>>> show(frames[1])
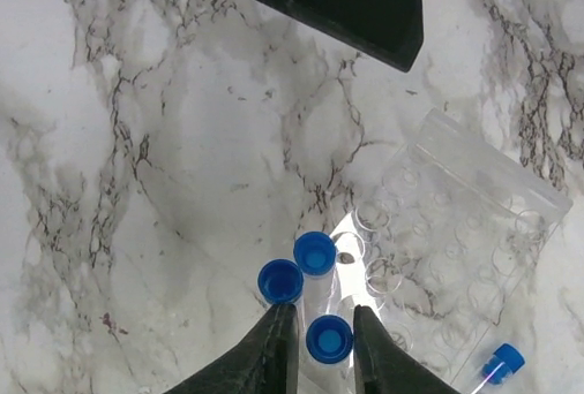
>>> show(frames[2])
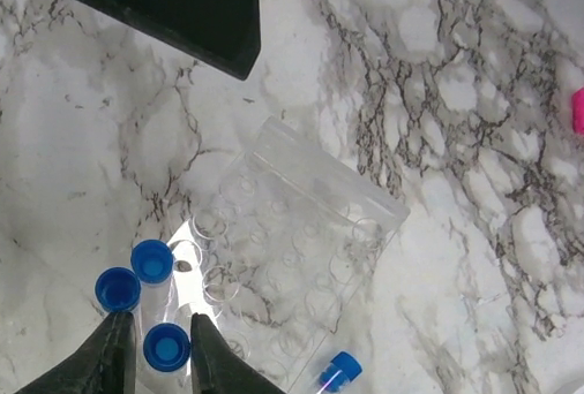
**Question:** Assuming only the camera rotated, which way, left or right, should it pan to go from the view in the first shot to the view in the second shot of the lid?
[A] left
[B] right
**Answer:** [B]

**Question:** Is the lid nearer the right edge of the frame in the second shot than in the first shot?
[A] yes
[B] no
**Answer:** [B]

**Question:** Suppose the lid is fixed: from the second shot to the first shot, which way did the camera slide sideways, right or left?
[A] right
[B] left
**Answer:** [B]

